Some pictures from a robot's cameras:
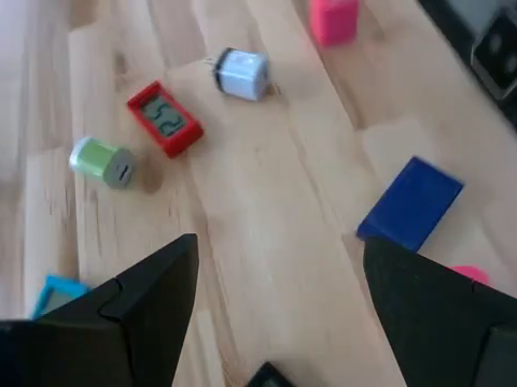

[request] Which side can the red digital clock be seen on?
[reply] Left
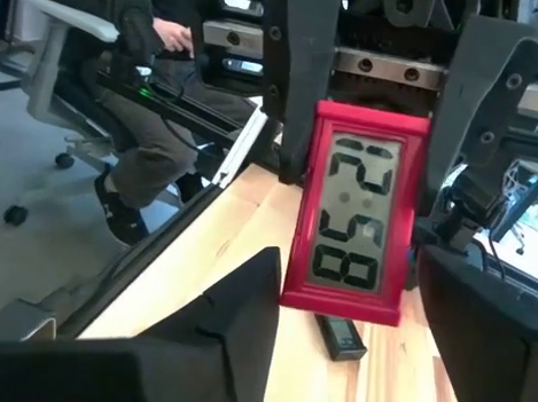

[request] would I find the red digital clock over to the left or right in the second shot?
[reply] Right
